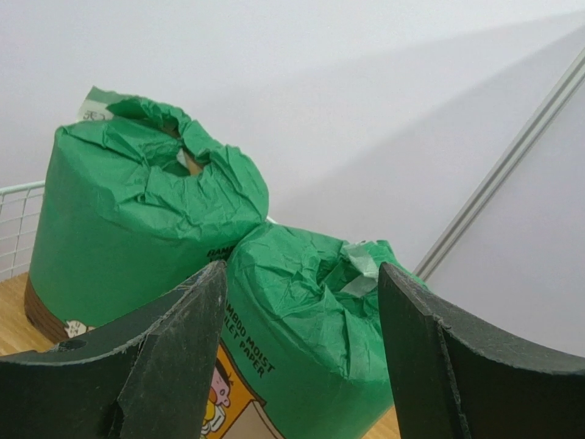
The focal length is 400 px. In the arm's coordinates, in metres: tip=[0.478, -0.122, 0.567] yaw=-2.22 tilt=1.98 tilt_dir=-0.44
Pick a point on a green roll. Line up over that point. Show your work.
Green roll: at (142, 220)
Going straight down, the gripper lands at: (271, 327)
Offset right in the picture: about -0.066 m
Offset up in the picture: about 0.028 m
Picture right, in the arm's axes = (cos(yaw), sin(yaw)) = (cos(-2.22), sin(-2.22)) = (-0.605, -0.797)
Picture up, in the arm's axes = (-sin(yaw), cos(yaw)) = (0.797, -0.605)
Move = offset right * picture right + offset up * picture up = -0.066 * (-0.605, -0.797) + 0.028 * (0.797, -0.605) = (0.062, 0.036) m
Goal = tip + move = (0.478, -0.122) + (0.062, 0.036) = (0.540, -0.086) m
Distance to move = sqrt(0.062^2 + 0.036^2) = 0.072 m
Already lined up (within 0.02 m)? 0.072 >= 0.02, so no
